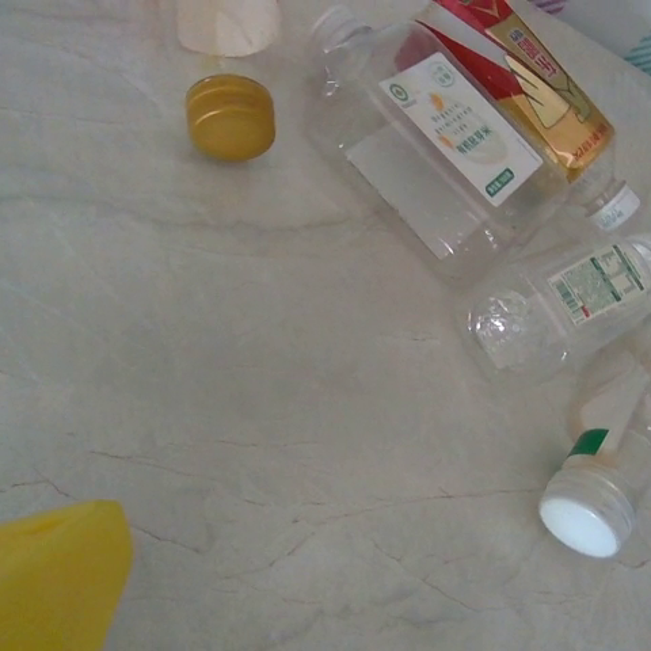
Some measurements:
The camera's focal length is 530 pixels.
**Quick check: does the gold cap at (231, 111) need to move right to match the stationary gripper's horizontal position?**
yes

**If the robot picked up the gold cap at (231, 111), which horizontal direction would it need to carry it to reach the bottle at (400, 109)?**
right

